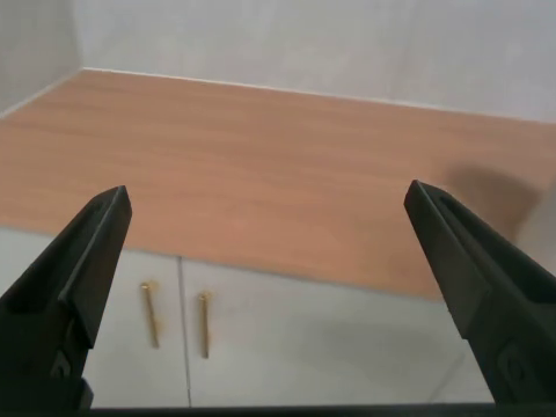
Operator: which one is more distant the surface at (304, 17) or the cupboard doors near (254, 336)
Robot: The surface at (304, 17).
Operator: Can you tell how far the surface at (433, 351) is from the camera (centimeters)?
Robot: 51.8 centimeters.
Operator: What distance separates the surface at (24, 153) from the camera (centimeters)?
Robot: 54.8 centimeters.
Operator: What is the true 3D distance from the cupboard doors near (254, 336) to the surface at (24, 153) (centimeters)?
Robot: 45.3 centimeters.
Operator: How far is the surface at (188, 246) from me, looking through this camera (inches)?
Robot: 16.8 inches.
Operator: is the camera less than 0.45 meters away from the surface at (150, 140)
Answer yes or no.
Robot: No.
